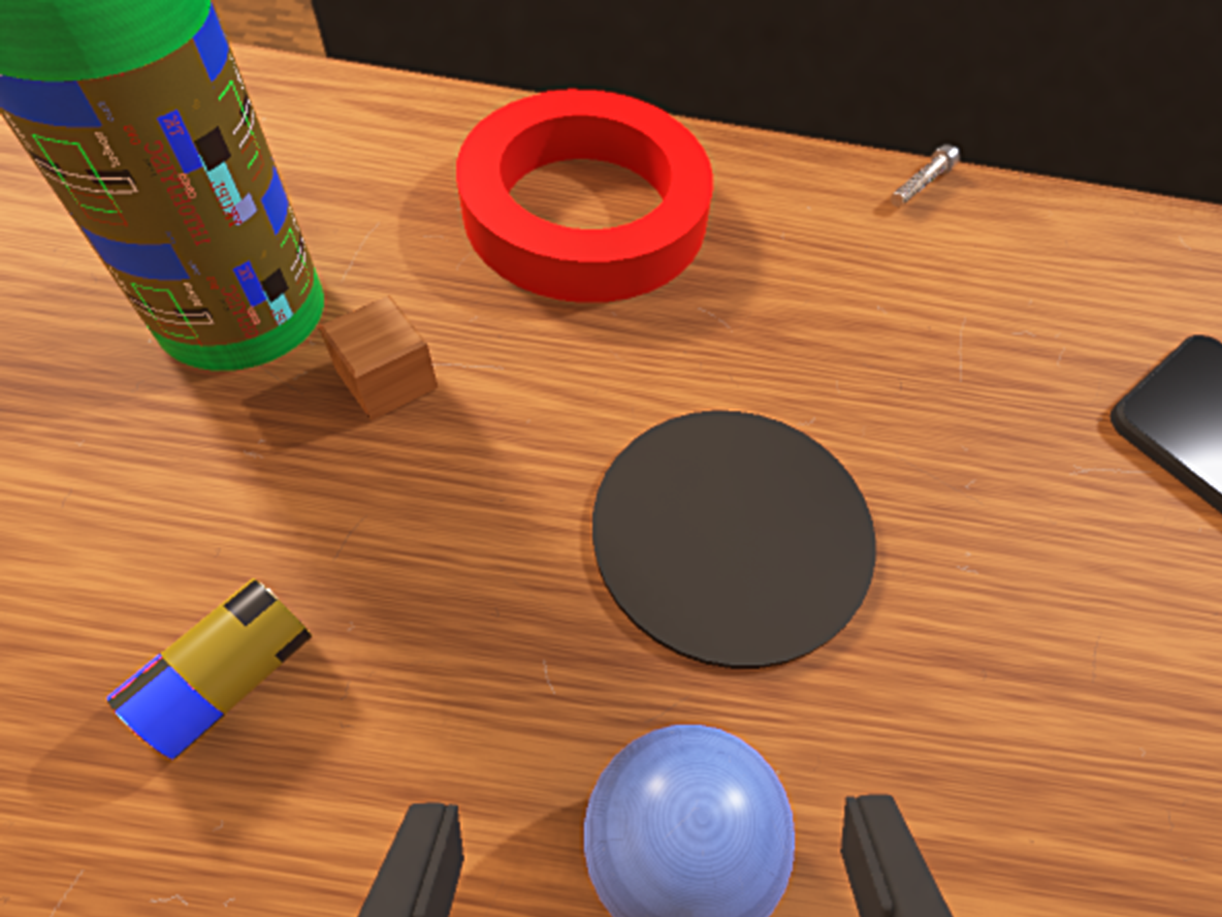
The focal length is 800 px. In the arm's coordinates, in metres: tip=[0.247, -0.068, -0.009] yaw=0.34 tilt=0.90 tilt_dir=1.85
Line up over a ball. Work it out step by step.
Ball: at (688, 839)
Spot straight below the gripper: (637, 855)
Error right in the image ≈ 0.013 m
Error up in the image ≈ 0.003 m
Image right, in the arm's axes = (cos(yaw), sin(yaw)) = (cos(0.34), sin(0.34)) = (0.943, 0.333)
Image up, in the arm's axes = (-sin(yaw), cos(yaw)) = (-0.333, 0.943)
Move = error right × image right + error up × image up = 0.013 × (0.943, 0.333) + 0.003 × (-0.333, 0.943) = (0.011, 0.007) m
Target = tip + move = (0.247, -0.068) + (0.011, 0.007) = (0.258, -0.061) m
Distance to move = √(0.011² + 0.007²) = 0.013 m
Lined up already (within 0.02 m)? 0.013 < 0.02, so yes
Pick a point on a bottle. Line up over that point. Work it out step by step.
Bottle: at (164, 170)
Spot straight below the gripper: (637, 855)
Error right in the image ≈ -0.142 m
Error up in the image ≈ 0.185 m
Image right, in the arm's axes = (cos(yaw), sin(yaw)) = (cos(0.34), sin(0.34)) = (0.943, 0.333)
Image up, in the arm's axes = (-sin(yaw), cos(yaw)) = (-0.333, 0.943)
Move = error right × image right + error up × image up = -0.142 × (0.943, 0.333) + 0.185 × (-0.333, 0.943) = (-0.196, 0.127) m
Target = tip + move = (0.247, -0.068) + (-0.196, 0.127) = (0.051, 0.059) m
Distance to move = √((-0.196)² + 0.127²) = 0.234 m
Lined up already (within 0.02 m)? 0.234 ≥ 0.02, so no
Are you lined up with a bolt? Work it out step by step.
Bolt: at (925, 174)
Spot straight below the gripper: (637, 855)
Error right in the image ≈ 0.147 m
Error up in the image ≈ 0.311 m
Image right, in the arm's axes = (cos(yaw), sin(yaw)) = (cos(0.34), sin(0.34)) = (0.943, 0.333)
Image up, in the arm's axes = (-sin(yaw), cos(yaw)) = (-0.333, 0.943)
Move = error right × image right + error up × image up = 0.147 × (0.943, 0.333) + 0.311 × (-0.333, 0.943) = (0.035, 0.342) m
Target = tip + move = (0.247, -0.068) + (0.035, 0.342) = (0.282, 0.274) m
Distance to move = √(0.035² + 0.342²) = 0.344 m
Lined up (within 0.02 m)? 0.344 ≥ 0.02, so no
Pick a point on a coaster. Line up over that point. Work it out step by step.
Coaster: at (733, 540)
Spot straight below the gripper: (637, 855)
Error right in the image ≈ 0.039 m
Error up in the image ≈ 0.109 m
Image right, in the arm's axes = (cos(yaw), sin(yaw)) = (cos(0.34), sin(0.34)) = (0.943, 0.333)
Image up, in the arm's axes = (-sin(yaw), cos(yaw)) = (-0.333, 0.943)
Move = error right × image right + error up × image up = 0.039 × (0.943, 0.333) + 0.109 × (-0.333, 0.943) = (0.000, 0.116) m
Target = tip + move = (0.247, -0.068) + (0.000, 0.116) = (0.247, 0.048) m
Distance to move = √(0.000² + 0.116²) = 0.116 m
Lined up already (within 0.02 m)? 0.116 ≥ 0.02, so no
